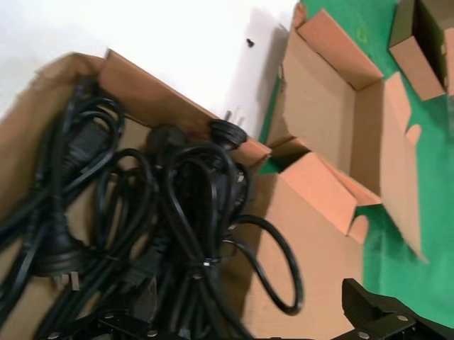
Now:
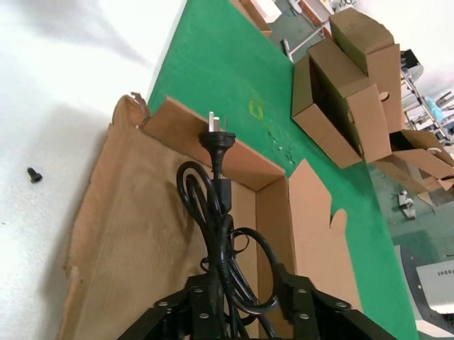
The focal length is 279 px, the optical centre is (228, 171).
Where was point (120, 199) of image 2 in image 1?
[286, 66]
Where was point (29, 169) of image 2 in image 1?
[247, 39]
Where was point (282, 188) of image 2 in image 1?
[379, 89]
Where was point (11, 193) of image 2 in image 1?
[242, 49]
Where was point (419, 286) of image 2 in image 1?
out of view
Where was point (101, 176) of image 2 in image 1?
[289, 44]
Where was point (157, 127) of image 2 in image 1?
[307, 29]
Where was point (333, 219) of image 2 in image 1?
[409, 130]
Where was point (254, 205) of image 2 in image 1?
[354, 99]
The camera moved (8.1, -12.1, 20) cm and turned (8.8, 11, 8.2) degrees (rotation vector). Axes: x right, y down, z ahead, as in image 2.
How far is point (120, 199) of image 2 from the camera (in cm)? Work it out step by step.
In image 1: (286, 66)
Lens distortion: small
With the camera's turn undone = (286, 66) rotated by (-8.8, -11, -8.2) degrees = (219, 111)
Disparity in x = 219 - 120 = 99 px
Pixels from centre = 219 - 228 = -9 px
Depth = (focal length × move right - pixels from centre × move ahead) / disparity = (279 × 8.1 - (-9) × 20) / 99 = (2259.9 - (-180)) / 99 = 2439.9 / 99 = 24.6 cm
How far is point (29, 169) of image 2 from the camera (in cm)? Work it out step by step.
In image 1: (247, 39)
Lens distortion: small
With the camera's turn undone = (247, 39) rotated by (-8.8, -11, -8.2) degrees = (179, 90)
Disparity in x = 179 - 29 = 150 px
Pixels from centre = 179 - 228 = -49 px
Depth = (focal length × move right - pixels from centre × move ahead) / disparity = (279 × 8.1 - (-49) × 20) / 150 = (2259.9 - (-980)) / 150 = 3239.9 / 150 = 21.6 cm
